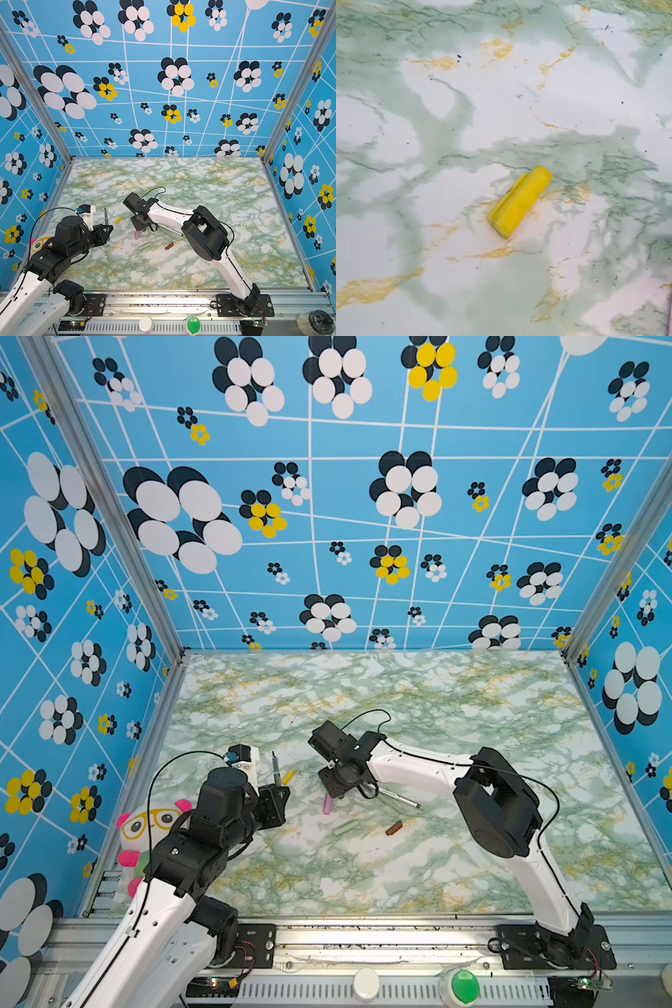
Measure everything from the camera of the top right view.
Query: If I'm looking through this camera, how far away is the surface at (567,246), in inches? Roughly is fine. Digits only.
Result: 10
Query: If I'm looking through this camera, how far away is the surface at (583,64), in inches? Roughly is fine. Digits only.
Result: 12
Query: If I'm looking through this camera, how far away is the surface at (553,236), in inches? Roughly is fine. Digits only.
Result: 10
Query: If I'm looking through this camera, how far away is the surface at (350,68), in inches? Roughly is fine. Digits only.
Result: 11
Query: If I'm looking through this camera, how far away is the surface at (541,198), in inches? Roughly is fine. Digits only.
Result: 10
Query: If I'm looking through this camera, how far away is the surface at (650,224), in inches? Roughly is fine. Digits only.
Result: 10
